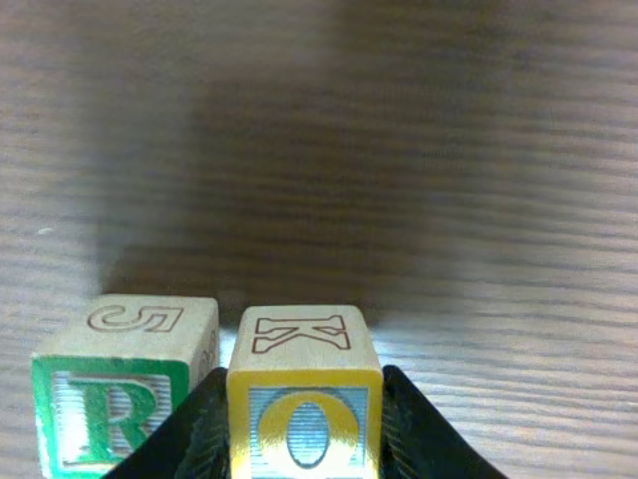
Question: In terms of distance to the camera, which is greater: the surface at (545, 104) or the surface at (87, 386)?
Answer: The surface at (545, 104).

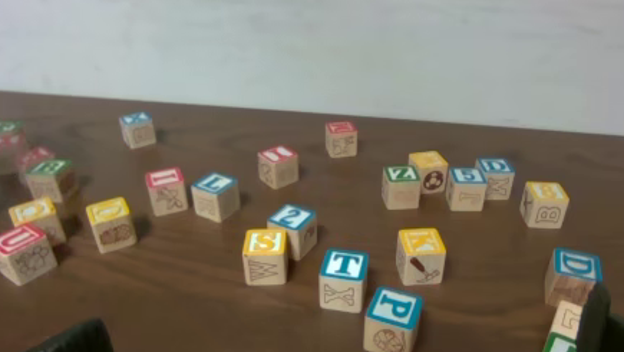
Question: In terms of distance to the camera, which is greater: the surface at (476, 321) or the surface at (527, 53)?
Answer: The surface at (527, 53).

